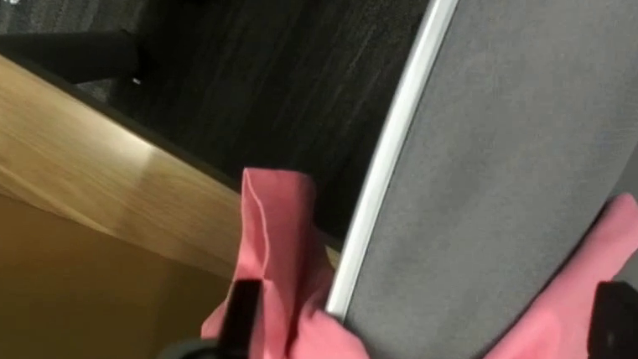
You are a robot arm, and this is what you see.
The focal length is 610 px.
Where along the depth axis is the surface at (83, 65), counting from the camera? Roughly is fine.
~1063 millimetres.
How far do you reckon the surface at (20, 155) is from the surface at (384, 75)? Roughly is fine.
~799 millimetres.
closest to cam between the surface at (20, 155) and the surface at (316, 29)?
The surface at (20, 155).
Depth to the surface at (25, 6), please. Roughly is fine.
~1371 millimetres.
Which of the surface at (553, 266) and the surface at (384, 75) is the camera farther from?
The surface at (384, 75).
